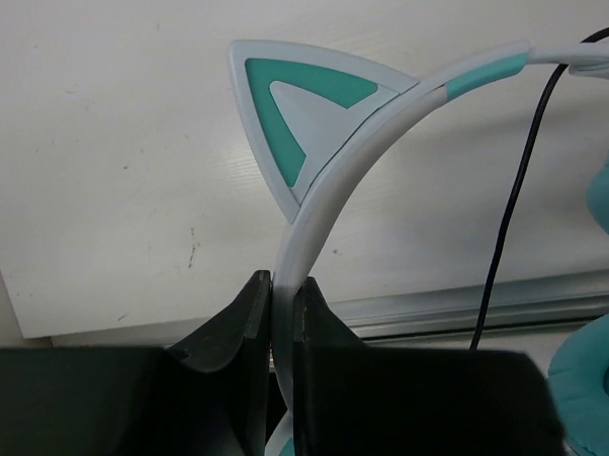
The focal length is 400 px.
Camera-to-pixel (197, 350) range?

7.7 centimeters

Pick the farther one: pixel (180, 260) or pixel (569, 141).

pixel (180, 260)

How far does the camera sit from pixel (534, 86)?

28.1 centimeters

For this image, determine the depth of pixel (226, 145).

35.2 centimeters

